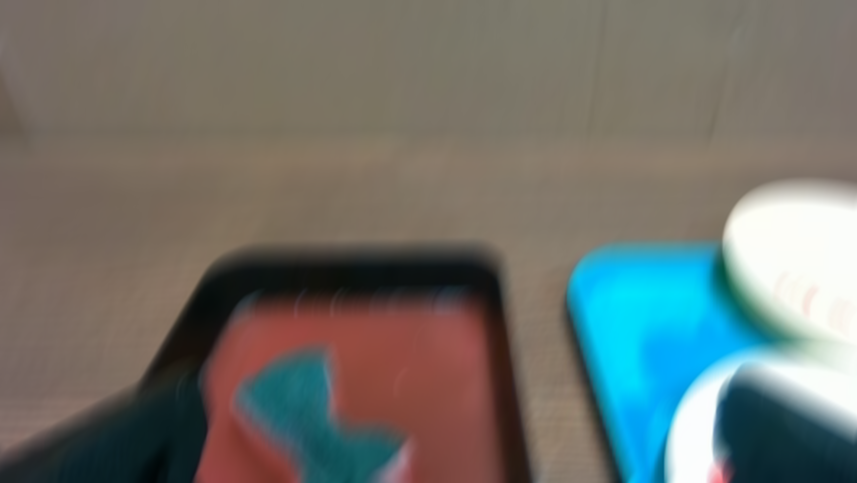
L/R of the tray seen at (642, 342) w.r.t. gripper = right
